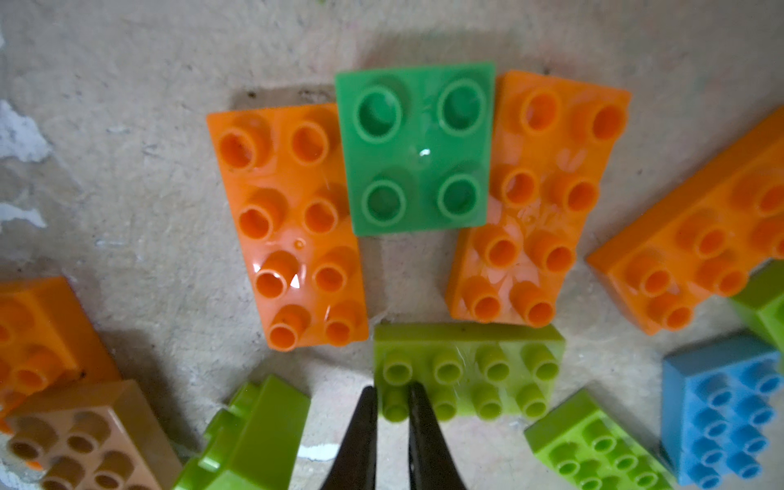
Is the lime green brick at 254,431 to the gripper's left or to its right?
(A) left
(B) right
Answer: A
Is the orange brick at 559,125 to the gripper's left or to its right?
(A) right
(B) left
Answer: A
Is the blue brick at 709,439 to the gripper's left or to its right?
(A) left
(B) right
Answer: B
in gripper-cam coordinates, is the orange brick at 559,125 an up move or a down move?
(A) up
(B) down
Answer: A
How far forward, along the gripper's axis, is the orange brick at 559,125 from the tips of the jaws?
Answer: 8 millimeters.
